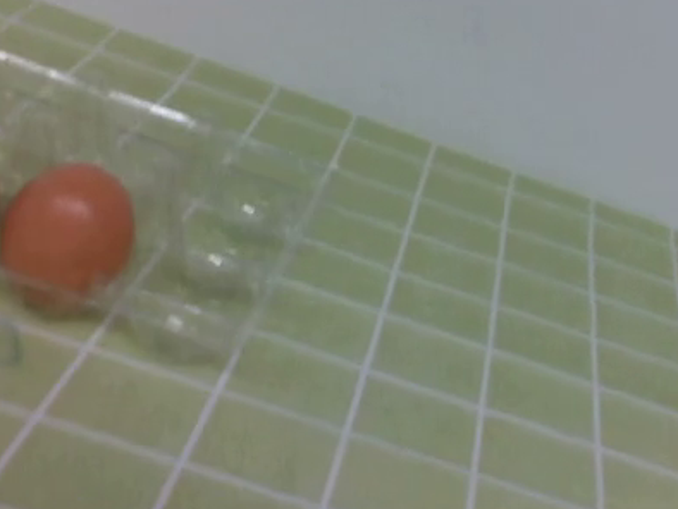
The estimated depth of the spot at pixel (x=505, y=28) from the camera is 56.6 centimetres.
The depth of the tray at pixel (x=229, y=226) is 45.3 centimetres.
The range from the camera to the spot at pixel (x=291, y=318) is 41.2 centimetres.
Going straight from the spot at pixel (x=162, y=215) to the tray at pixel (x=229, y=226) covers 2.9 centimetres.
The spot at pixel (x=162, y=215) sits 44.5 centimetres from the camera.
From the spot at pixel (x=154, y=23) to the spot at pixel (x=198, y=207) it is 18.1 centimetres.
